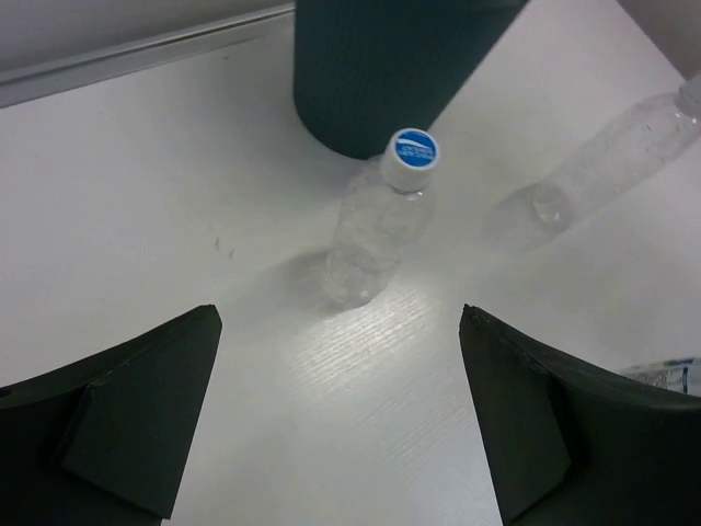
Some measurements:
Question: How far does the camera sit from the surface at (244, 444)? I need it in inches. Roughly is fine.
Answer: I'd say 14 inches.

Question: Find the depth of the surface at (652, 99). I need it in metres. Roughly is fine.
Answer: It's about 0.38 metres away.

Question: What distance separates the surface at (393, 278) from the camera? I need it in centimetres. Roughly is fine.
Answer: 44 centimetres from the camera.

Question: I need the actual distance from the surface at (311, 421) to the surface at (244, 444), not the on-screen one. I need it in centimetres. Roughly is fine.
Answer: That's roughly 6 centimetres.

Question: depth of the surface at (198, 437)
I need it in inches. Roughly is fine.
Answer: The camera is 14 inches from the surface at (198, 437).

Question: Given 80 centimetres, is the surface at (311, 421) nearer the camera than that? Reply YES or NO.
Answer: YES

